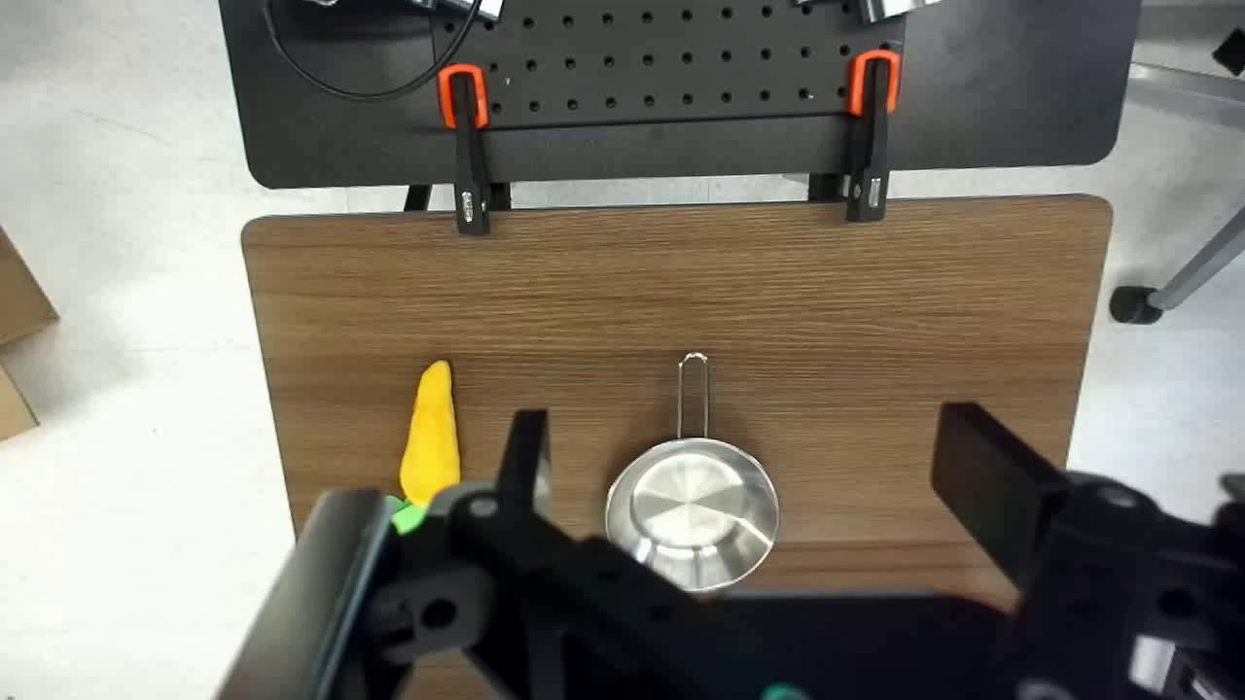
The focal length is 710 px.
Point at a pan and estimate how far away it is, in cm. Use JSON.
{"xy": [693, 509], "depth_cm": 58.4}
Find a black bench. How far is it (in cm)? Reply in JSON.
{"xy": [671, 146], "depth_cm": 49.3}
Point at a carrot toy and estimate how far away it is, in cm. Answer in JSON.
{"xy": [431, 443], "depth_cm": 51.9}
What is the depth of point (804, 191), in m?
1.122
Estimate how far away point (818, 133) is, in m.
0.488
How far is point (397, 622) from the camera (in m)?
0.091
